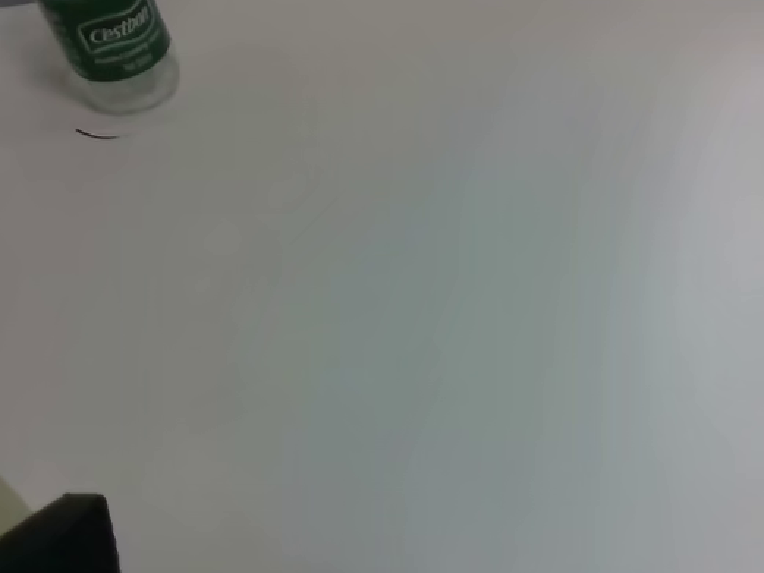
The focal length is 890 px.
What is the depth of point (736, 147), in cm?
49.1
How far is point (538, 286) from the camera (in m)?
0.425
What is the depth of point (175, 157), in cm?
46.6
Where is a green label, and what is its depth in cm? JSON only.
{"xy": [101, 35], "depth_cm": 45.0}
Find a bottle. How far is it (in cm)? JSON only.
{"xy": [113, 85], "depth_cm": 47.6}
